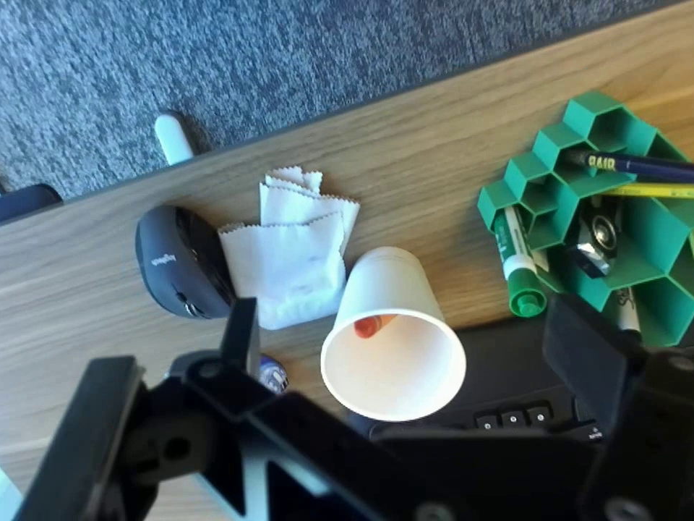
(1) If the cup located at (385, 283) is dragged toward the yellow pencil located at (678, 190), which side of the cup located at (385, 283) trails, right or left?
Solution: Left
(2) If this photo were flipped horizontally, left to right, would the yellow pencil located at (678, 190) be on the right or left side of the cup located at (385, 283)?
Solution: Left
